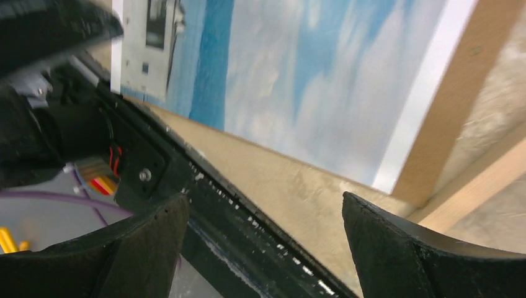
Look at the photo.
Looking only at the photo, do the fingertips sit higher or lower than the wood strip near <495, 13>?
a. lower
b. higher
a.
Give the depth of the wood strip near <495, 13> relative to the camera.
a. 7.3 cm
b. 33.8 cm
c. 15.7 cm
c.
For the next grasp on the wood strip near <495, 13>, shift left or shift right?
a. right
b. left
a.
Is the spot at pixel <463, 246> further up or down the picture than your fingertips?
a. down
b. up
a.
